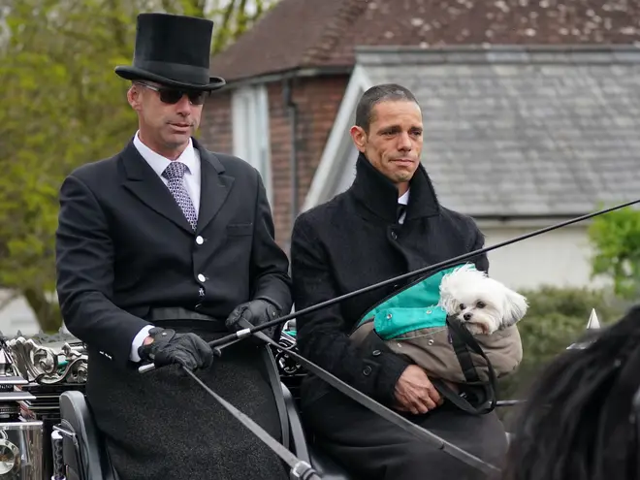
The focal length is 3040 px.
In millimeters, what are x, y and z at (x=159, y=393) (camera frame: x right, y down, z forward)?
(-486, 464, 9203)

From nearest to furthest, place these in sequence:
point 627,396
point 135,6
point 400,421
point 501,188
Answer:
point 627,396, point 400,421, point 501,188, point 135,6

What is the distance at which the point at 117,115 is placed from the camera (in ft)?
125

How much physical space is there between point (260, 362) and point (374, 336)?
553 millimetres

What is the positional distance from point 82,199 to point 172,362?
43.2 inches

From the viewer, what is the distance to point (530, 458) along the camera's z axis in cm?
472

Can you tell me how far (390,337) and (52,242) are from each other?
28.1m

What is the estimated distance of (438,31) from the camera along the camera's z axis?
40.6m

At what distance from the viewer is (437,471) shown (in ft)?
28.6

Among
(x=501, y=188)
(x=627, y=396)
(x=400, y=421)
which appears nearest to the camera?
(x=627, y=396)

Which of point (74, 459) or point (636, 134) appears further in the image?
point (636, 134)

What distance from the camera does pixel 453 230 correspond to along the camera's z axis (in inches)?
389

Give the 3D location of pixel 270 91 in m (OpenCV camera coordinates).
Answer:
(-0.68, -2.02, 41.34)

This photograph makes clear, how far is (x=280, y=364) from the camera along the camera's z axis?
10.3 meters

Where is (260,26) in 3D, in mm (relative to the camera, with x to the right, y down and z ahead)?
(-888, -3177, 45281)

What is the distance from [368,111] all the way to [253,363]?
933mm

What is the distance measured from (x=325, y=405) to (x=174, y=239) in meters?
0.71

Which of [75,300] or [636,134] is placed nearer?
[75,300]

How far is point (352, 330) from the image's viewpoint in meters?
9.62

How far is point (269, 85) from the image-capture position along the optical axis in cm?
4134

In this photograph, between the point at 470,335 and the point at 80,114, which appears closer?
the point at 470,335

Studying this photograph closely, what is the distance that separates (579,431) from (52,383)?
5870mm

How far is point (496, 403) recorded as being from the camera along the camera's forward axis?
9148mm
